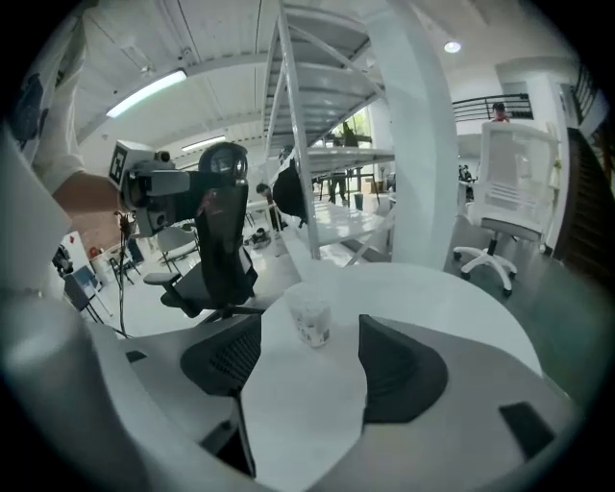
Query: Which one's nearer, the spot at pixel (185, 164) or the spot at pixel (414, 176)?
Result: the spot at pixel (414, 176)
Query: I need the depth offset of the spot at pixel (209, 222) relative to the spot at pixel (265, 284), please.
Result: -0.924 meters
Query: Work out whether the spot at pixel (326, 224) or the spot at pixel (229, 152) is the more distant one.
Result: the spot at pixel (326, 224)
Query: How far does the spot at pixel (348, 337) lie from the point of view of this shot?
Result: 0.207 meters
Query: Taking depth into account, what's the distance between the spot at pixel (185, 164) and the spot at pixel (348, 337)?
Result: 5.153 meters
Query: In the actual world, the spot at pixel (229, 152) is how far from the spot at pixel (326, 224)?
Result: 0.661 meters
